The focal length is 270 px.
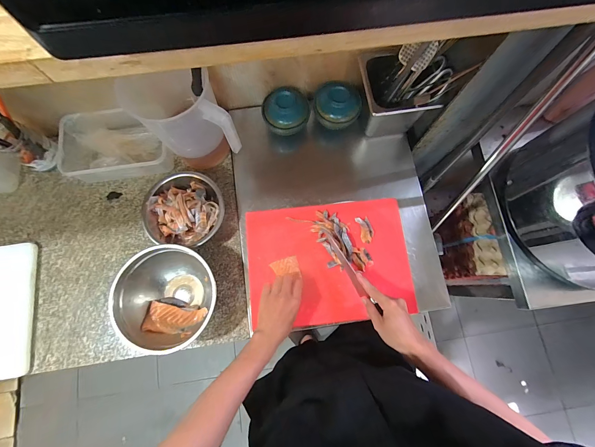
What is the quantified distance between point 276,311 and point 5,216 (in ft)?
2.530

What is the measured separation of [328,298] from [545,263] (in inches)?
19.73

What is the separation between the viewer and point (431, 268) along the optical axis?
2.199ft

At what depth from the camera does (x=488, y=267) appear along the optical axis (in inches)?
37.97

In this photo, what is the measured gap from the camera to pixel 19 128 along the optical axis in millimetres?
643

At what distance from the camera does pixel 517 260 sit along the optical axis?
2.254ft

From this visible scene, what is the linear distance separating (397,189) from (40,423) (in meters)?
2.174

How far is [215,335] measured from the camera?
2.102 feet

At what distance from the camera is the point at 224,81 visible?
684 mm

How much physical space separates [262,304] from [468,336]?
4.837 ft

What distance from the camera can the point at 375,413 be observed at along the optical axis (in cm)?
34.6

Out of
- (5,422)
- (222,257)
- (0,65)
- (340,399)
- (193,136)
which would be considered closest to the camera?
(0,65)

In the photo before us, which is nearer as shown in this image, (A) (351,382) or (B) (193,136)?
(A) (351,382)

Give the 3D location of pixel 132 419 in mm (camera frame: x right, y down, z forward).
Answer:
(-893, 1059, 1478)

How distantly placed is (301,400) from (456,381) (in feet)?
0.839

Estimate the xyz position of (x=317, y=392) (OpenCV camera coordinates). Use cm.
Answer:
(3.1, 26.6, 43.2)

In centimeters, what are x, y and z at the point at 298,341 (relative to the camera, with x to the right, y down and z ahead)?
(0.5, 61.4, 142.9)

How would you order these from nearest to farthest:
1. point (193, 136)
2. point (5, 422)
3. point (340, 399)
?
point (340, 399) < point (193, 136) < point (5, 422)

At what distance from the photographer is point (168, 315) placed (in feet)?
2.063

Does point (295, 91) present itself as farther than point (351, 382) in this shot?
Yes

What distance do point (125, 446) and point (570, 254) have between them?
204.7cm

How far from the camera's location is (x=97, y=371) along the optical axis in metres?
1.487

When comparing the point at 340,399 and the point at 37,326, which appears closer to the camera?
the point at 340,399
